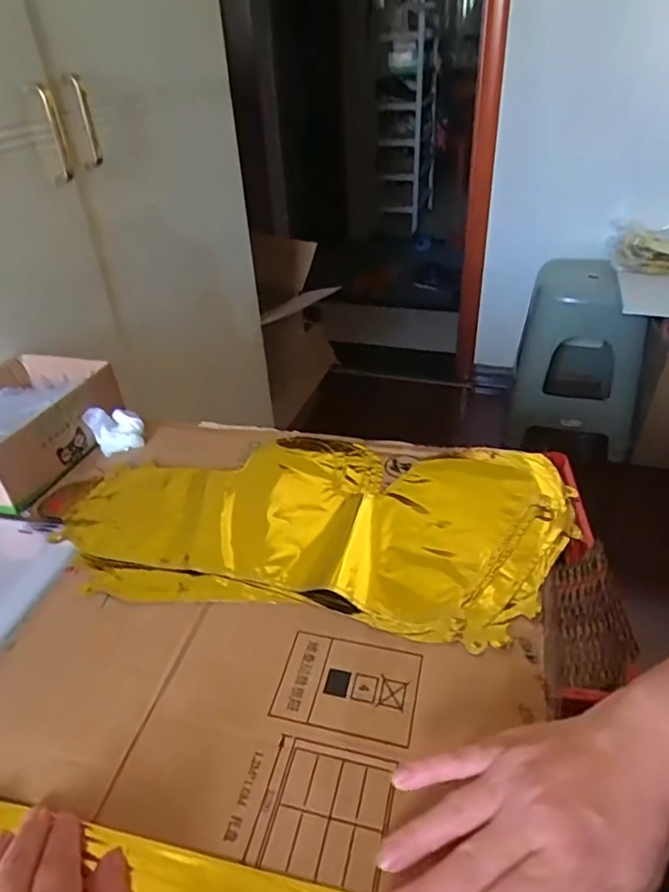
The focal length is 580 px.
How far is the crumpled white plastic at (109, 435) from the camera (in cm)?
61.0
